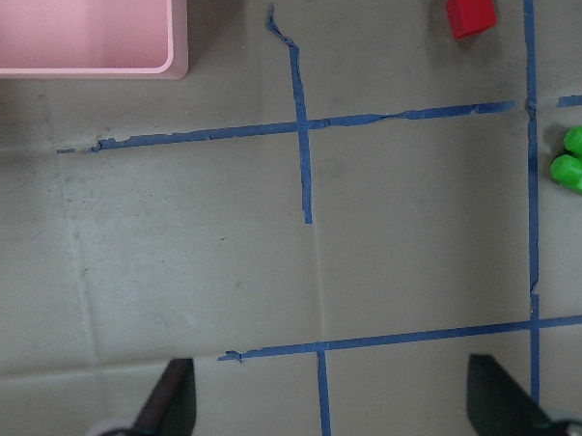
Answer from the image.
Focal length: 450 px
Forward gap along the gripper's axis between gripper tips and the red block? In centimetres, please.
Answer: Close to 27.7 centimetres.
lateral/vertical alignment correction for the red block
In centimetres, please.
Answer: 15.1 centimetres right and 21.9 centimetres up to line up with the red block.
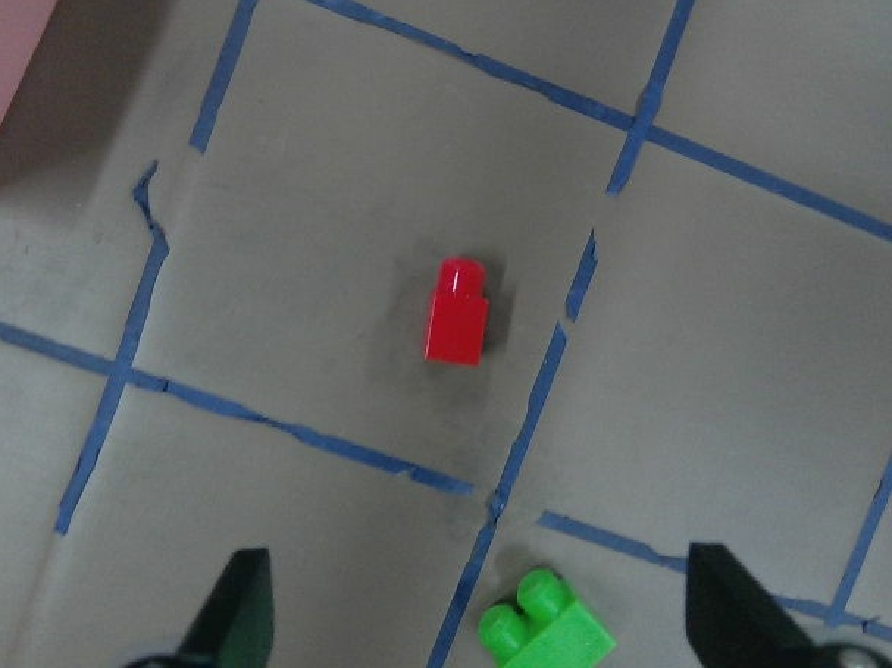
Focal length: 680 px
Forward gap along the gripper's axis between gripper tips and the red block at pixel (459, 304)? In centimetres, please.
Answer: Close to 22.0 centimetres.
